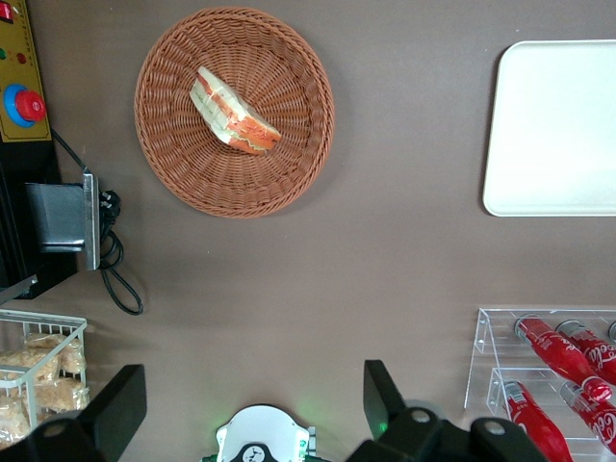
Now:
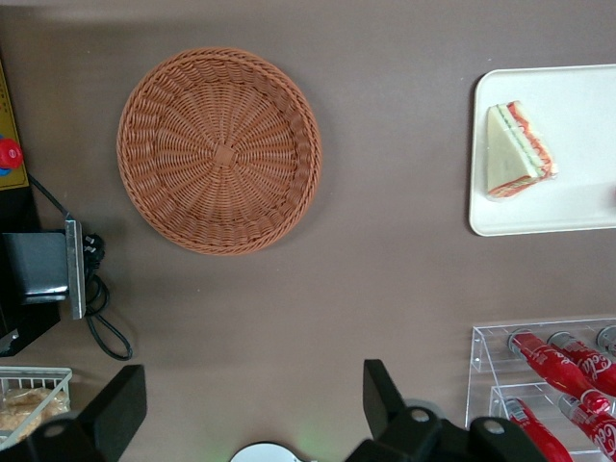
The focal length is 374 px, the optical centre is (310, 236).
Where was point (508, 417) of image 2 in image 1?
[507, 401]
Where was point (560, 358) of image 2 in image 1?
[565, 344]
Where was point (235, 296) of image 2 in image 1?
[243, 261]
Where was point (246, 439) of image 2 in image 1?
[247, 400]
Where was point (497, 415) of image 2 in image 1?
[496, 402]
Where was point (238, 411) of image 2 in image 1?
[240, 372]
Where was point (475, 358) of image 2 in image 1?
[479, 340]
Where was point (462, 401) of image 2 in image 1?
[463, 382]
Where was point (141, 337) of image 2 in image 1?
[151, 294]
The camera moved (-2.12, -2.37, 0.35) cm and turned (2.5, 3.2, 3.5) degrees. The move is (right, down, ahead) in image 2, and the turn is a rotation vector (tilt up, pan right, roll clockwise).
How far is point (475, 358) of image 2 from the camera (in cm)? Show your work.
In image 1: (479, 340)
Lens distortion: small
Without the rotation = (479, 340) rotated by (-2.5, -3.2, -3.5) degrees = (463, 345)
Shift in y = 345 - 358 = -13 px
Pixels from centre = 345 - 236 = 109 px
Depth = (focal length * move down - pixels from centre * move ahead) / shift = (374 * (-2.37) - 109 * 0.35) / (-13) = (-886.38 - 38.15) / (-13) = -924.53 / (-13) = 71.1 cm
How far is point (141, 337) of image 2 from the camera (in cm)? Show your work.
In image 1: (151, 294)
Lens distortion: small
Without the rotation = (151, 294) rotated by (-2.5, -3.2, -3.5) degrees = (129, 323)
Shift in y = 323 - 337 = -14 px
Pixels from centre = 323 - 236 = 87 px
Depth = (focal length * move down - pixels from centre * move ahead) / shift = (374 * (-2.37) - 87 * 0.35) / (-14) = (-886.38 - 30.45) / (-14) = -916.83 / (-14) = 65.5 cm
